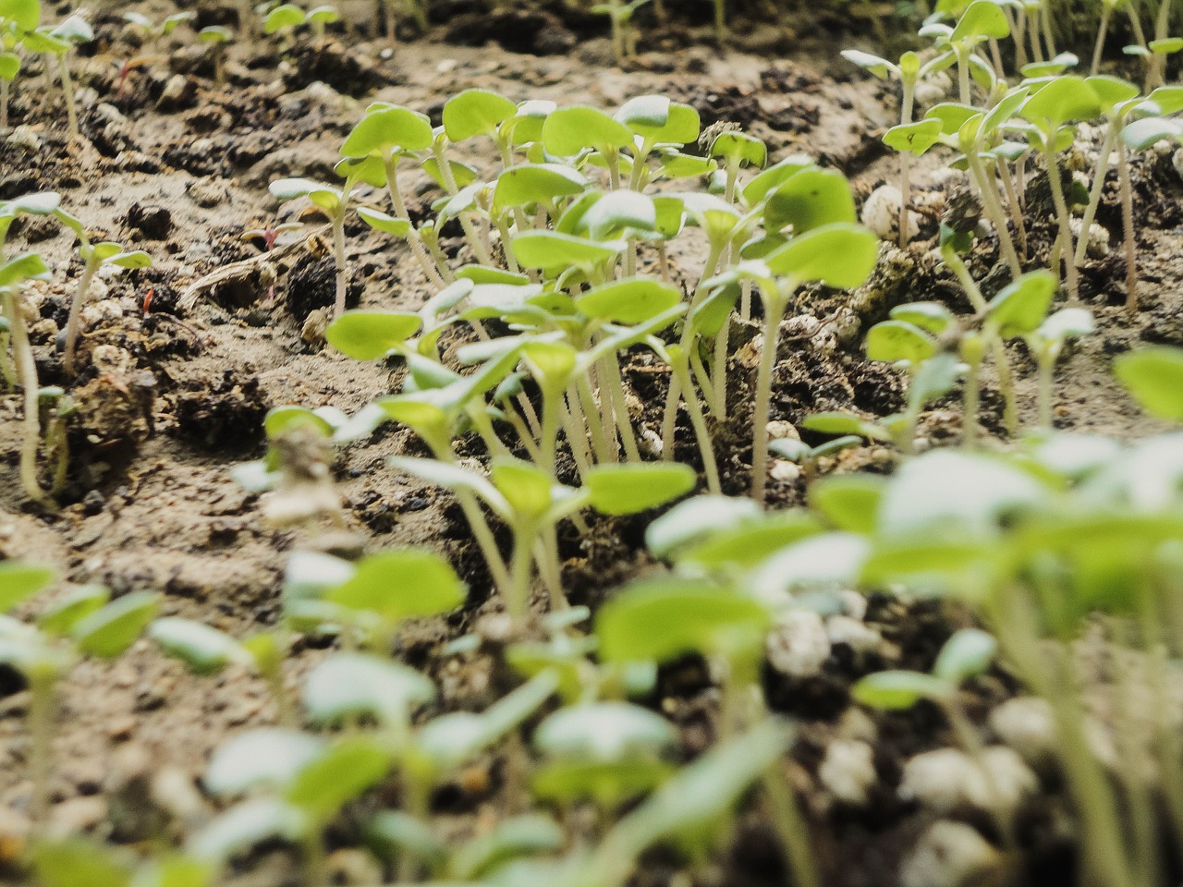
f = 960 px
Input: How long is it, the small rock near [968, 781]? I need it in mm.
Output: 10mm
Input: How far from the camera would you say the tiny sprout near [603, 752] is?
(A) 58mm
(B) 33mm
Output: (A)
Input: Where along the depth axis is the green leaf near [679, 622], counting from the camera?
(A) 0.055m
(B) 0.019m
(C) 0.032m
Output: (A)
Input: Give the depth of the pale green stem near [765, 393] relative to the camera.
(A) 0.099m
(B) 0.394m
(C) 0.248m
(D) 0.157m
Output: (A)
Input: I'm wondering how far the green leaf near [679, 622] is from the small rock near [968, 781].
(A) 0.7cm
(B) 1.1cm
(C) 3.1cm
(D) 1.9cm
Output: (C)
